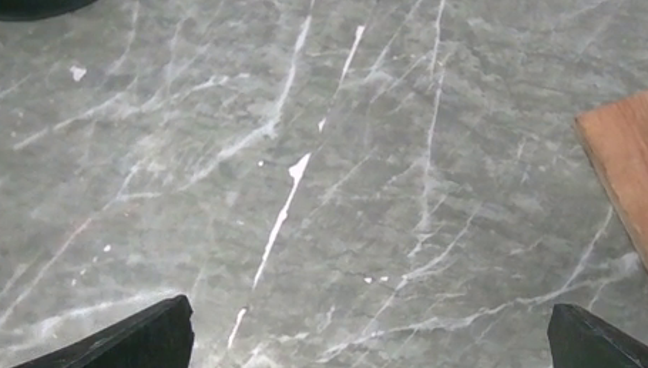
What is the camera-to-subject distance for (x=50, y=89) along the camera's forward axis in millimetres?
471

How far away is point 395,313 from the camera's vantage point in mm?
394

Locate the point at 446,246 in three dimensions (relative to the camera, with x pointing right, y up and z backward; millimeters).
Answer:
(83, -42, -408)

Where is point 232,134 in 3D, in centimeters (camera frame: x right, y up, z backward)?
(-6.3, 3.4, -44.8)

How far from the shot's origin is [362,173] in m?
0.431

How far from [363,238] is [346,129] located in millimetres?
82

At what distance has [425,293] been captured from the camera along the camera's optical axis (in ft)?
1.304

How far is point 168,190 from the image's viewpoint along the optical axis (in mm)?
436

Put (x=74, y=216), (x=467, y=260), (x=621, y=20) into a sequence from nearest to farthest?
(x=467, y=260)
(x=74, y=216)
(x=621, y=20)

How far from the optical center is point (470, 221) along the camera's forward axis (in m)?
0.413

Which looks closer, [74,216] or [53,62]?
[74,216]

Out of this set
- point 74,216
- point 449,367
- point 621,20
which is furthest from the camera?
point 621,20

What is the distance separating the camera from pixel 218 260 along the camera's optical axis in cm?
41.6

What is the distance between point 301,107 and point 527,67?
170mm

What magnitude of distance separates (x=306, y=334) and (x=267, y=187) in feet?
0.344

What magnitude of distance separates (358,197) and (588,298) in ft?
0.554

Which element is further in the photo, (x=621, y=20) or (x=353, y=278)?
(x=621, y=20)

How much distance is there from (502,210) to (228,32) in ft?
0.789

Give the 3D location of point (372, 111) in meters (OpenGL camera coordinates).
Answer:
(0.036, 0.051, -0.449)

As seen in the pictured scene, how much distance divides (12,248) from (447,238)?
28.9 cm

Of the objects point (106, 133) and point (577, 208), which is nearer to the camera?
point (577, 208)

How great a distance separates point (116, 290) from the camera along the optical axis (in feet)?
1.354

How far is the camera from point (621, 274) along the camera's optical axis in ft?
1.287
